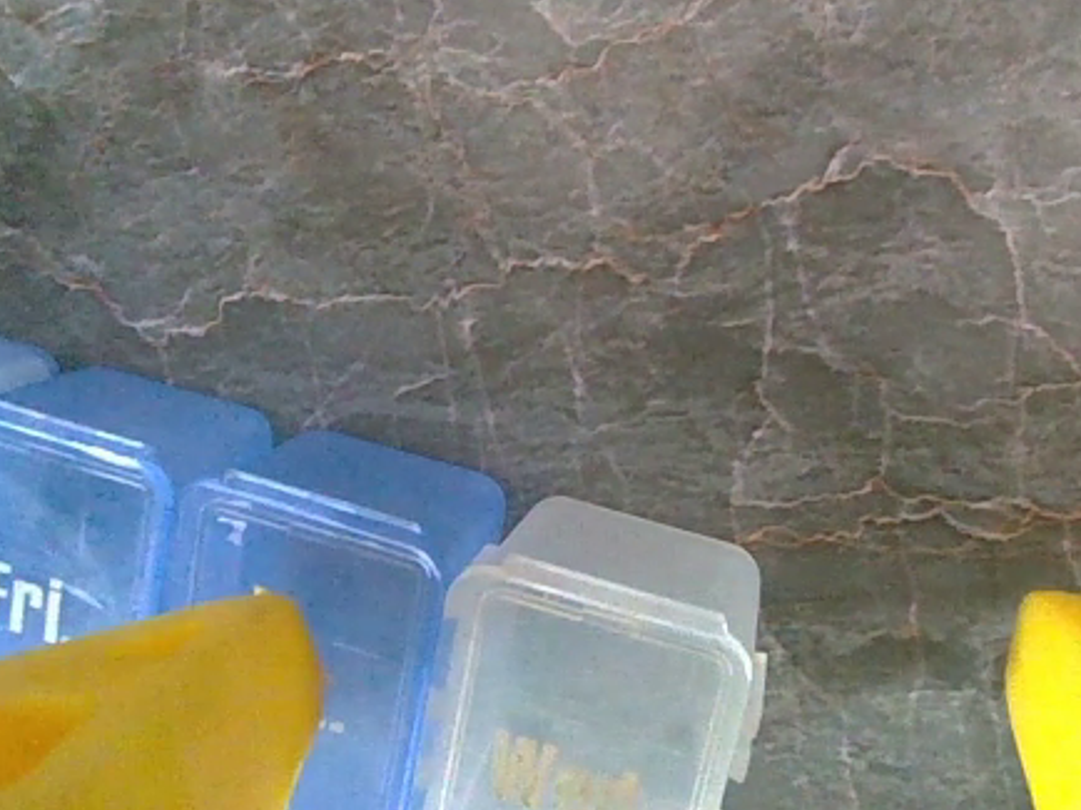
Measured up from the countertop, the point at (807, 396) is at 0in.
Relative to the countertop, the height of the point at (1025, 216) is 0in.
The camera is 4in above the countertop.
